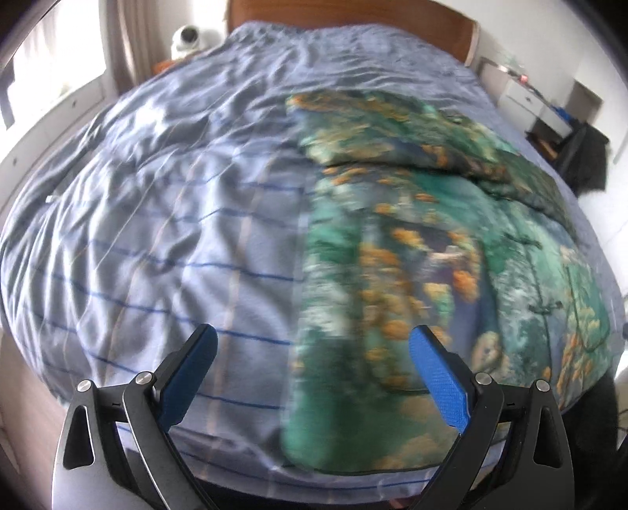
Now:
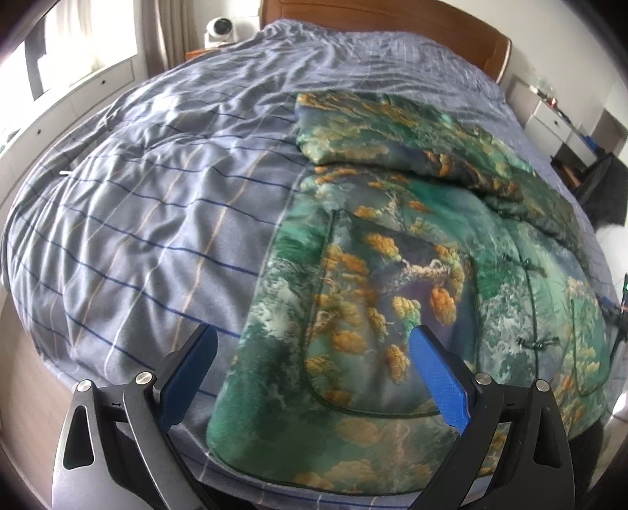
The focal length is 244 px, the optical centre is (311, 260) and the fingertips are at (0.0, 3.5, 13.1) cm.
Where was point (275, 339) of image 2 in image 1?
[338, 339]
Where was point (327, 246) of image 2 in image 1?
[360, 244]
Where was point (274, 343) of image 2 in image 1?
[337, 342]
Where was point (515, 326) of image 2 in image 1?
[524, 295]
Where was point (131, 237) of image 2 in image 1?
[146, 258]
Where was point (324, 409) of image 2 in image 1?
[387, 395]
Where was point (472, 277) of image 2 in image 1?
[483, 257]
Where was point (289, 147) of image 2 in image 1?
[291, 150]
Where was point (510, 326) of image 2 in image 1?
[520, 296]
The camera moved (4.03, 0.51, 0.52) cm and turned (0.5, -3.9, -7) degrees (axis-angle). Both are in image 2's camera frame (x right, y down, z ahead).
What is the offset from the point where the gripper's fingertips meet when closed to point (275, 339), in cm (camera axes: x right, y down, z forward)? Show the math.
In image 1: (338, 339)
Lens distortion: small
Without the rotation = (338, 339) rotated by (-0.5, 3.9, 7) degrees = (345, 346)
Disparity in x = 345 - 275 = 70 px
Pixels from centre = 345 - 311 = 34 px
Depth = (focal length × move right - pixels from centre × move ahead) / disparity = (244 × 4.03 - 34 × 0.52) / 70 = (983.32 - 17.68) / 70 = 965.64 / 70 = 13.8 cm
Right of the camera ≈ -2.2 cm
Down from the camera ≈ 4.7 cm
From the fingertips = (right, down, depth) - fingertips = (-2.2, 4.7, 13.8) - (0.0, 3.5, 13.1) = (-2.2, 1.2, 0.7) cm
If I closed now, would that point be between the fingertips? maybe
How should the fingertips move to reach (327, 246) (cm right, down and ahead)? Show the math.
In image 1: (360, 244)
Lens distortion: small
Without the rotation = (360, 244) rotated by (-0.5, 3.9, 7) degrees = (379, 253)
Disparity in x = 379 - 327 = 52 px
Pixels from centre = 379 - 311 = 68 px
Depth = (focal length × move right - pixels from centre × move ahead) / disparity = (244 × 4.03 - 68 × 0.52) / 52 = (983.32 - 35.36) / 52 = 947.96 / 52 = 18.2 cm
Right of the camera = (x - centre x) × depth / focal length = (327 - 311) × 18.2 / 244 = 1.2 cm
Down from the camera = (y - centre y) × depth / focal length = (246 - 260) × 18.2 / 244 = -1.0 cm
From the fingertips = (right, down, depth) - fingertips = (1.2, -1.0, 18.2) - (0.0, 3.5, 13.1) = (1.2, -4.5, 5.1) cm
If I closed now, would that point be between the fingertips? no
